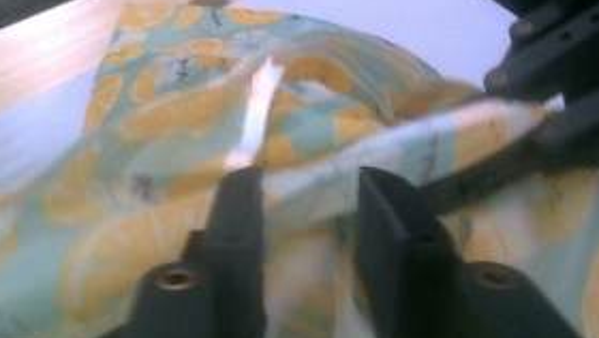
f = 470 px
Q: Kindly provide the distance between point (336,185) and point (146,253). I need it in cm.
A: 5.3 centimetres
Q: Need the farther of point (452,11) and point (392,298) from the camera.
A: point (452,11)
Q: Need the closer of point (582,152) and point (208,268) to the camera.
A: point (208,268)
